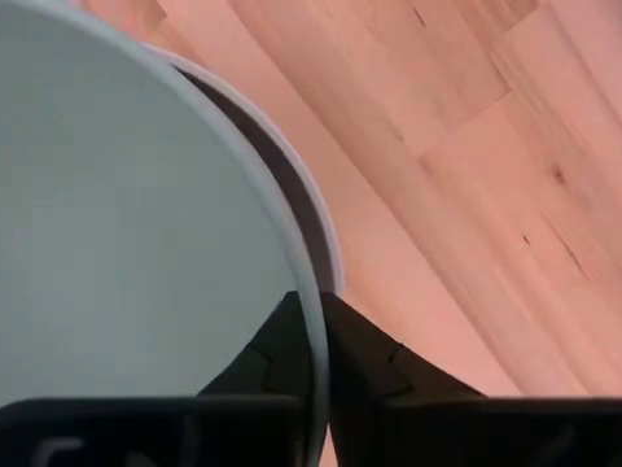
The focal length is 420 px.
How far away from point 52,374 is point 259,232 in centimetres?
9.4

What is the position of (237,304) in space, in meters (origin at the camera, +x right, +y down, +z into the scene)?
(-0.021, 0.020, 0.118)

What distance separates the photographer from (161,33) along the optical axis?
178 millimetres

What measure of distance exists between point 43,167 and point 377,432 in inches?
4.59

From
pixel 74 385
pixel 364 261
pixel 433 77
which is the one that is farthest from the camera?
pixel 364 261

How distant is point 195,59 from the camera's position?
181mm

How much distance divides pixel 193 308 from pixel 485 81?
152 millimetres

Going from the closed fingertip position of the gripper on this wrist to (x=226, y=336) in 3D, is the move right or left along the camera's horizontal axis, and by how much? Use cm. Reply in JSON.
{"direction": "left", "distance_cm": 2.7}

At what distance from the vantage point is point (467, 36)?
0.180m

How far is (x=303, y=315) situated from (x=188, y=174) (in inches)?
1.94

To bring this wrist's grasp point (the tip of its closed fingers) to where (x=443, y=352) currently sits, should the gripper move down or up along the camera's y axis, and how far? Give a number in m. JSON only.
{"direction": "down", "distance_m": 0.040}

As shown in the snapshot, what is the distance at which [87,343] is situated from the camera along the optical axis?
13.6 cm

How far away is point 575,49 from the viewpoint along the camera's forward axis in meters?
0.181

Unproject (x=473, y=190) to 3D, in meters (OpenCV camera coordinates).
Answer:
(0.073, -0.020, 0.196)

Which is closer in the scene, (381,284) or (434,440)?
(434,440)

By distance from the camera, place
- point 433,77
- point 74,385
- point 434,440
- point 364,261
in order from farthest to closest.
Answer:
1. point 364,261
2. point 433,77
3. point 74,385
4. point 434,440

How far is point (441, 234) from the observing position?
201 millimetres

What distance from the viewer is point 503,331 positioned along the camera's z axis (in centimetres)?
21.4

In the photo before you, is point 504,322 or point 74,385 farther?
point 504,322

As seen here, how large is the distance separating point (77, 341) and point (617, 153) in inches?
9.09

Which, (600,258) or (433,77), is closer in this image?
(433,77)

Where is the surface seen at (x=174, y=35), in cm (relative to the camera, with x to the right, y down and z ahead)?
(-6.0, -8.6, 17.8)

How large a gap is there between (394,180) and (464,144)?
34mm

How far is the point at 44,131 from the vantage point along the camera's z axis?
112 mm

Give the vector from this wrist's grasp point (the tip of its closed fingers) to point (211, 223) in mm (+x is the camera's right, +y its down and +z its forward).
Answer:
(-29, -22, 3)

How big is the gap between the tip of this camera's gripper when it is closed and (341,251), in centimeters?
9.5

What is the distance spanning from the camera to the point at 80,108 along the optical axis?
0.348 feet
